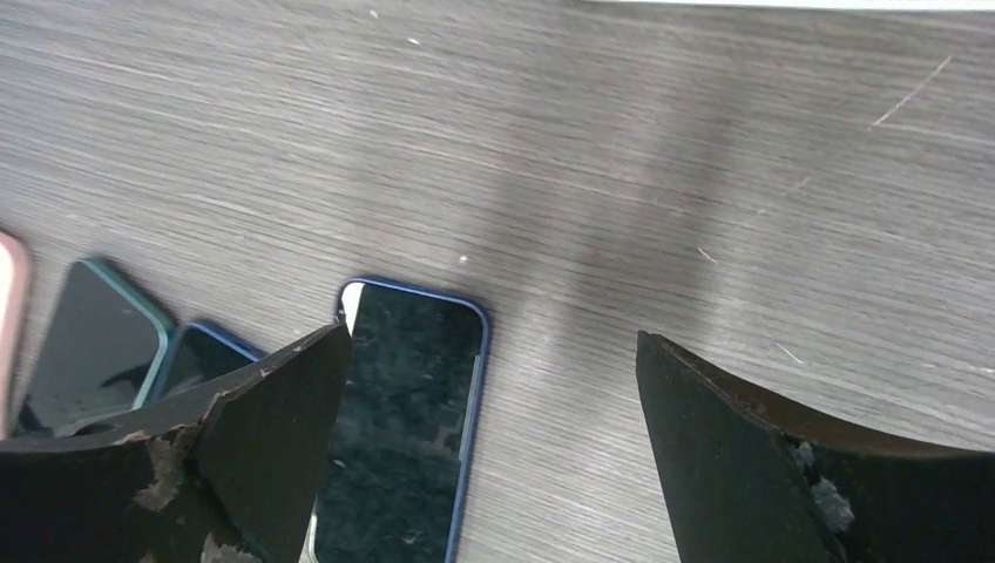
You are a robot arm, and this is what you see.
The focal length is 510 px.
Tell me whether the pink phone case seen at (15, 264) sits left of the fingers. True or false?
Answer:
True.
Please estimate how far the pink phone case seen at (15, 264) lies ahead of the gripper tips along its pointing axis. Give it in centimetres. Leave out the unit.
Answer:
10.1
